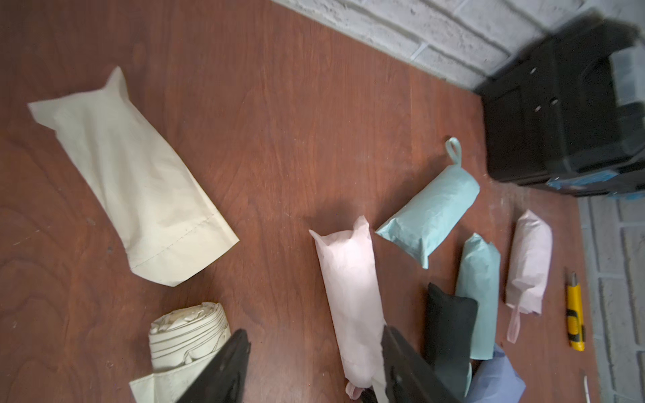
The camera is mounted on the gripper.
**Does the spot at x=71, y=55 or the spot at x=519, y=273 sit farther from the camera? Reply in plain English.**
Of the pair the spot at x=71, y=55 and the spot at x=519, y=273, the one farther out is the spot at x=519, y=273.

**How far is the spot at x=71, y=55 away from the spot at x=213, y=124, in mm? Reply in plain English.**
In the real scene, the spot at x=71, y=55 and the spot at x=213, y=124 are separated by 126 millimeters, point to point.

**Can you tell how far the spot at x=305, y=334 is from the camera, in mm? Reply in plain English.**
The photo places the spot at x=305, y=334 at a depth of 267 millimeters.

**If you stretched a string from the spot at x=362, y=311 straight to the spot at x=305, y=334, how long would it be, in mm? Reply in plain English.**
The actual distance between the spot at x=362, y=311 and the spot at x=305, y=334 is close to 73 millimeters.

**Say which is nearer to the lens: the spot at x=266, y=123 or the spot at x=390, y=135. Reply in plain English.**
Of the spot at x=266, y=123 and the spot at x=390, y=135, the camera is closer to the spot at x=266, y=123.

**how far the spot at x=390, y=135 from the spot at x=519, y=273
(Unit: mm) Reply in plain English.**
A string stretched from the spot at x=390, y=135 to the spot at x=519, y=273 would measure 343 millimeters.

